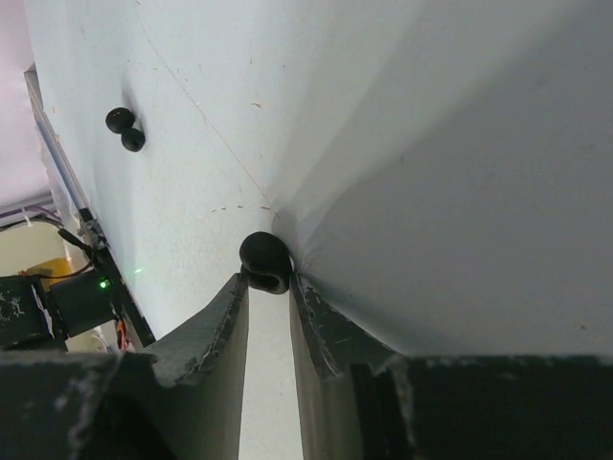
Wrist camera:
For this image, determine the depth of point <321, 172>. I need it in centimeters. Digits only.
12.1
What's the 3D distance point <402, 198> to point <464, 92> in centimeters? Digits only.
2.9
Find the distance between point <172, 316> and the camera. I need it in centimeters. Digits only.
31.9
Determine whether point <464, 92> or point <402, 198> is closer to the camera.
point <464, 92>
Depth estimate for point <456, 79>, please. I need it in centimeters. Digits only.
8.2
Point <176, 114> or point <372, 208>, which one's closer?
point <372, 208>
